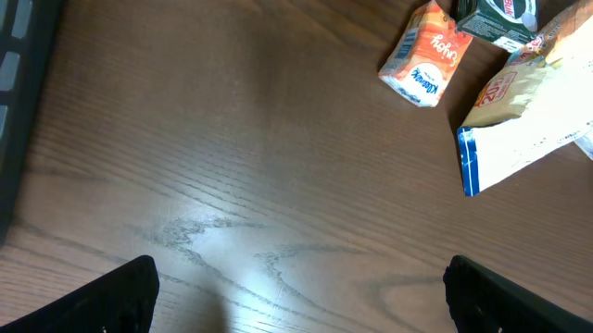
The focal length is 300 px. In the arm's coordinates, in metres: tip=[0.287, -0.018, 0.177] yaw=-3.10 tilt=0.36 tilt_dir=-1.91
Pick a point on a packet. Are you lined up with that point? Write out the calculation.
Packet: at (419, 68)
Spot straight below the gripper: (269, 179)
Gap right in the image ≈ 0.120 m
Gap up in the image ≈ 0.096 m
Image right, in the arm's axes = (cos(yaw), sin(yaw)) = (cos(-3.10), sin(-3.10)) = (-0.999, -0.042)
Image up, in the arm's axes = (-sin(yaw), cos(yaw)) = (0.042, -0.999)
Move = gap right × image right + gap up × image up = 0.120 × (-0.999, -0.042) + 0.096 × (0.042, -0.999) = (-0.116, -0.101) m
New position = tip + move = (0.287, -0.018) + (-0.116, -0.101) = (0.171, -0.119) m
Distance to move = √((-0.116)² + (-0.101)²) = 0.154 m
Lined up (within 0.02 m)? 0.154 ≥ 0.02, so no
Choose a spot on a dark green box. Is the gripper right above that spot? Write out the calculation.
Dark green box: at (498, 21)
Spot straight below the gripper: (269, 179)
Gap right in the image ≈ 0.181 m
Gap up in the image ≈ 0.134 m
Image right, in the arm's axes = (cos(yaw), sin(yaw)) = (cos(-3.10), sin(-3.10)) = (-0.999, -0.042)
Image up, in the arm's axes = (-sin(yaw), cos(yaw)) = (0.042, -0.999)
Move = gap right × image right + gap up × image up = 0.181 × (-0.999, -0.042) + 0.134 × (0.042, -0.999) = (-0.175, -0.141) m
New position = tip + move = (0.287, -0.018) + (-0.175, -0.141) = (0.112, -0.159) m
Distance to move = √((-0.175)² + (-0.141)²) = 0.225 m
Lined up (within 0.02 m)? 0.225 ≥ 0.02, so no
